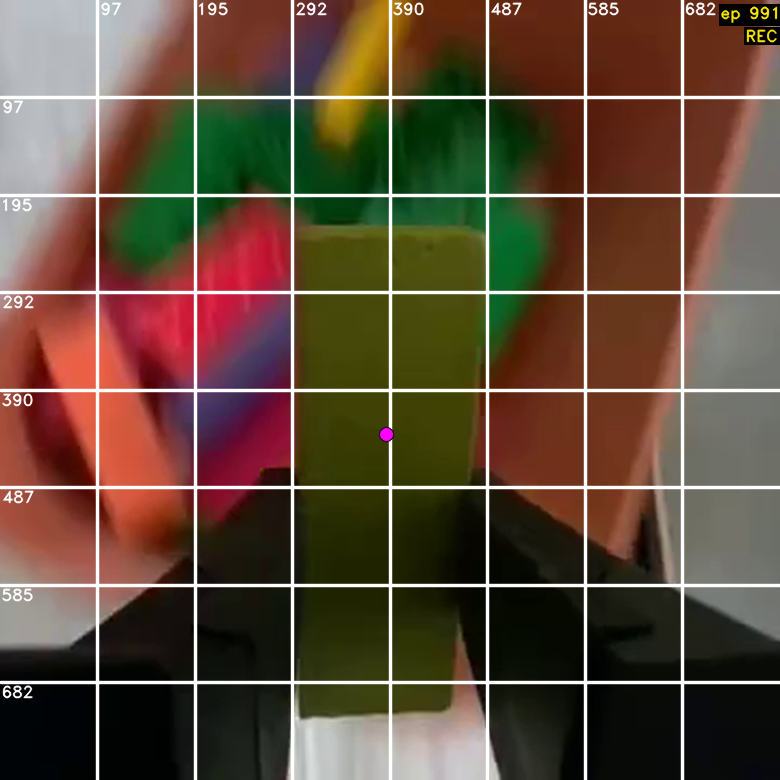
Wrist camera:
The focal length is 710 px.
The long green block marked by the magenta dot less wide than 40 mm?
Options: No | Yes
Yes
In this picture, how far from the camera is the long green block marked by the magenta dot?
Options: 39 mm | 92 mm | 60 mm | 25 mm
92 mm
